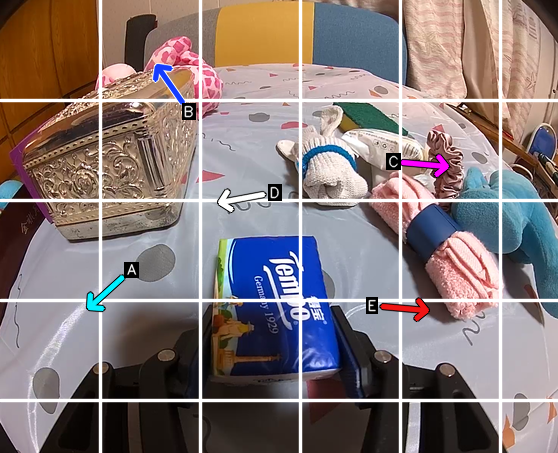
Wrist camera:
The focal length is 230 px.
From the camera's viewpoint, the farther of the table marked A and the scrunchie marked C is the scrunchie.
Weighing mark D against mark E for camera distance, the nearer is mark E.
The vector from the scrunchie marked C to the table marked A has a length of 26.9 cm.
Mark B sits 19.7 cm from the camera.
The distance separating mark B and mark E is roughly 34.4 cm.
